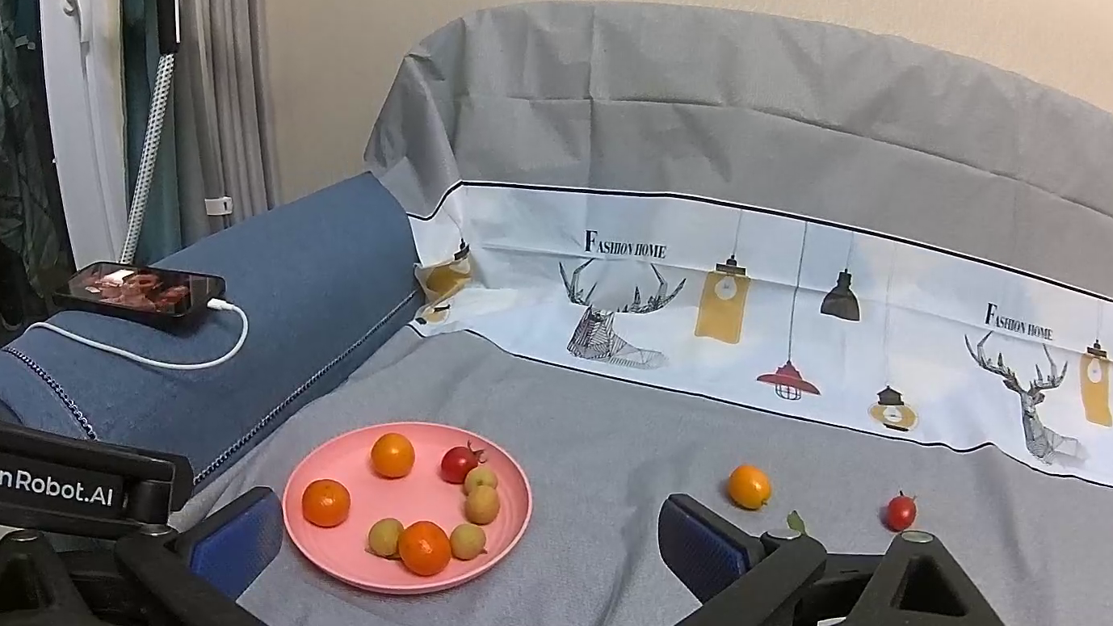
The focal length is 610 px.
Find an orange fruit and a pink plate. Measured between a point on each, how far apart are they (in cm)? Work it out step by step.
Orange fruit: pixel (421, 548), depth ≈ 42.2 cm
Pink plate: pixel (421, 497), depth ≈ 50.8 cm
Difference across the image ≈ 1.9 cm
Depth difference = 50.8 - 42.2 = 8.6 cm
Distance = √(difference across the image² + depth difference²) = √(1.9² + 8.6²) = 8.8 cm
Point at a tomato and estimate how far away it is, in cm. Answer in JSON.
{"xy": [457, 460], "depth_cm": 52.3}
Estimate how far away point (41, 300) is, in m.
1.73
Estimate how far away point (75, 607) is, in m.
0.06
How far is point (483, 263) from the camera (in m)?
0.86
